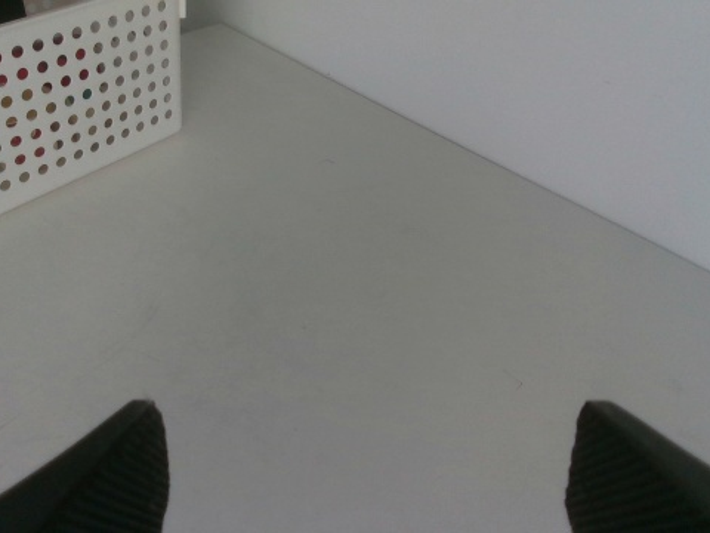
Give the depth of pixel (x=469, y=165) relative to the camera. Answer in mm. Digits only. 632
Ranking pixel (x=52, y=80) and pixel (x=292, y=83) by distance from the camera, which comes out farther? pixel (x=292, y=83)
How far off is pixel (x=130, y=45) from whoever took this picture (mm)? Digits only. 510
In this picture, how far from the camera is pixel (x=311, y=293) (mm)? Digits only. 477
